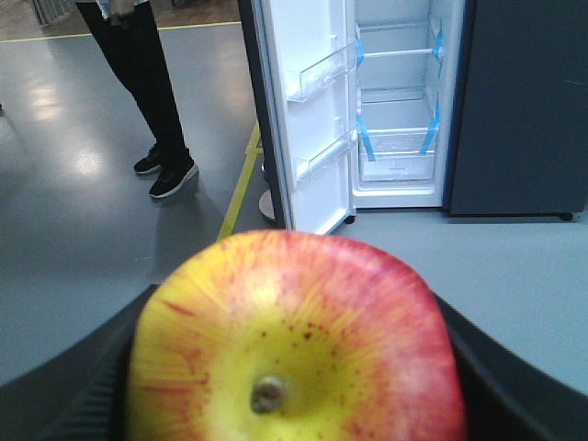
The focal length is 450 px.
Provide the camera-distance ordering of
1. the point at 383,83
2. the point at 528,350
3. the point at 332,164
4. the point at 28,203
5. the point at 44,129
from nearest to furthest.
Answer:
1. the point at 528,350
2. the point at 332,164
3. the point at 383,83
4. the point at 28,203
5. the point at 44,129

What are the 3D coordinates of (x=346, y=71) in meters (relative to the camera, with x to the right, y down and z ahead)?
(0.161, -0.400, 1.340)

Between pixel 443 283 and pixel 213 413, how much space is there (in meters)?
1.561

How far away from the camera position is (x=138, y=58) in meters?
1.827

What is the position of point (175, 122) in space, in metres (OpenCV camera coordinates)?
(-0.536, -0.388, 2.098)

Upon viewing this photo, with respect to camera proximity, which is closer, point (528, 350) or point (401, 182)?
point (528, 350)

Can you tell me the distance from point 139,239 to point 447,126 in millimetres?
1306

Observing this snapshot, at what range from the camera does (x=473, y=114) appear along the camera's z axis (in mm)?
1494

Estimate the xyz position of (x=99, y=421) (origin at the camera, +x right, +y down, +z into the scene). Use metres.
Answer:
(-0.033, 0.036, 0.078)

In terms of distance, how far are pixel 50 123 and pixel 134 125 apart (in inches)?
24.53

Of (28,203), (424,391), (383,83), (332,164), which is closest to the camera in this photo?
(424,391)

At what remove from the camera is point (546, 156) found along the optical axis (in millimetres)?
1554

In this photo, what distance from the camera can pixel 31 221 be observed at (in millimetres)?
2126

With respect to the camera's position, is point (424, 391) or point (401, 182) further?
point (401, 182)

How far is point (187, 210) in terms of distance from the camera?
2043 millimetres

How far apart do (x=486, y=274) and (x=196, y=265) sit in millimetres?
1614

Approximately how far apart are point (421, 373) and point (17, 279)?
207.7cm

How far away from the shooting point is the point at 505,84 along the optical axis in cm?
142.1

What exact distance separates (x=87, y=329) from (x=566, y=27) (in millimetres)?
1762

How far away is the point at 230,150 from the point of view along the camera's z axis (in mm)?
2448

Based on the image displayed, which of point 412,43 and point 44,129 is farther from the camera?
point 44,129

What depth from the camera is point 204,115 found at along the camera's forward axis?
284.1cm

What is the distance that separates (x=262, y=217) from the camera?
1937 millimetres
